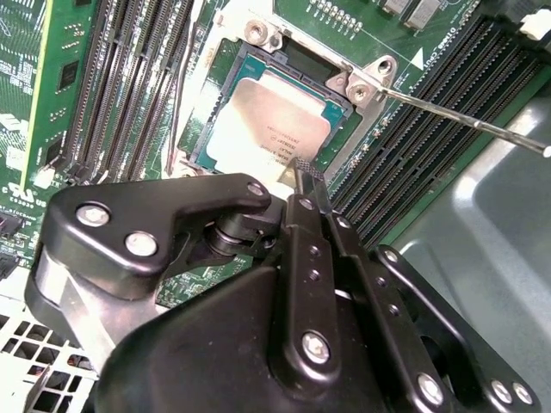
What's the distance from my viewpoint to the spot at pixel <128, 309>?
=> About 6.7 centimeters.
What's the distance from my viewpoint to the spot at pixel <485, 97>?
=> About 14.0 centimeters.
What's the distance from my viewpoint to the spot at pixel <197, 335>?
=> About 6.0 centimeters.
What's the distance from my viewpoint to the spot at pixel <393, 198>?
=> About 16.8 centimeters.
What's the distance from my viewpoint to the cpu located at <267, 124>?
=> About 14.0 centimeters.
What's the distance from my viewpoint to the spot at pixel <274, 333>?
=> About 6.7 centimeters.
